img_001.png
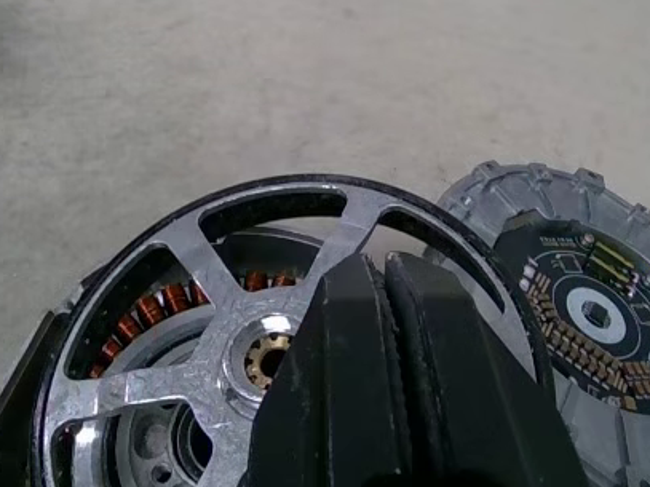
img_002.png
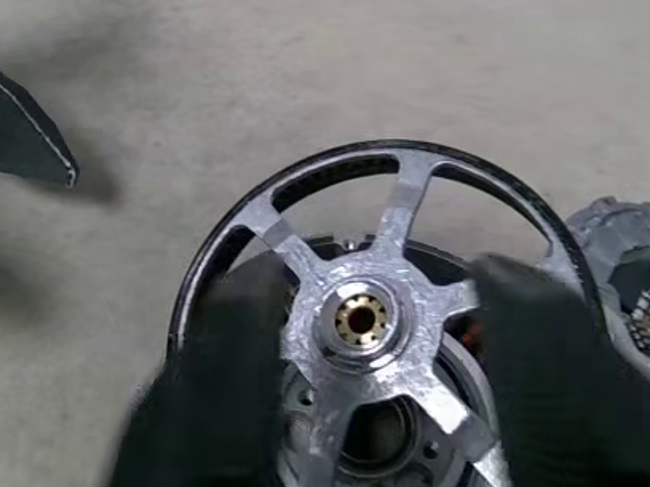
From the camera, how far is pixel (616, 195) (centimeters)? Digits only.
19.0
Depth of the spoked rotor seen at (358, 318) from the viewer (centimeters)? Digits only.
10.1
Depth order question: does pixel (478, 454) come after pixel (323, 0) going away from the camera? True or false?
false
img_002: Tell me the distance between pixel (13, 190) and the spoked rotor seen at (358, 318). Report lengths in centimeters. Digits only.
13.0
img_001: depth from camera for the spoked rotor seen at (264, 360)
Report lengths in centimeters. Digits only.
9.8
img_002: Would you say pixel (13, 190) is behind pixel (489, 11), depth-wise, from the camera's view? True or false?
false
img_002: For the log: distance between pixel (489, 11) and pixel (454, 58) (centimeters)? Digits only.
3.2
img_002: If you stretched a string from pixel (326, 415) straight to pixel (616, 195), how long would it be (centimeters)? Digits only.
13.2
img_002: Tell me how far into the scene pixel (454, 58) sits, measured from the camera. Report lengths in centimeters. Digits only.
22.6
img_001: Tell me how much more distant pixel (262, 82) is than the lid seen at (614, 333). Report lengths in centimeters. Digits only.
6.1
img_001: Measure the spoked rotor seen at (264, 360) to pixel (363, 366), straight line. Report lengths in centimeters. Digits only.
3.3
